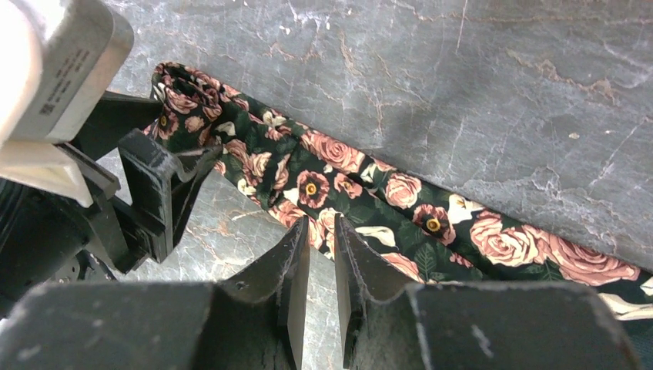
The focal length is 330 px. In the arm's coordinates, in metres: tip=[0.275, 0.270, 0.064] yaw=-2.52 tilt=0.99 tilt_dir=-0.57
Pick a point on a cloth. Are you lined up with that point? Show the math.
Cloth: at (447, 240)
Spot straight below the gripper: (361, 216)
Gap right in the picture: about 0.046 m
Gap up in the picture: about -0.011 m
Picture right, in the arm's axes = (cos(yaw), sin(yaw)) = (cos(-2.52), sin(-2.52)) = (-0.813, -0.582)
Picture up, in the arm's axes = (-sin(yaw), cos(yaw)) = (0.582, -0.813)
Move = gap right * picture right + gap up * picture up = 0.046 * (-0.813, -0.582) + (-0.011) * (0.582, -0.813) = (-0.044, -0.018) m
Goal = tip + move = (0.275, 0.270) + (-0.044, -0.018) = (0.231, 0.252) m
Length of the move = sqrt((-0.044)^2 + (-0.018)^2) = 0.048 m
Lined up (within 0.02 m)? 0.048 >= 0.02, so no
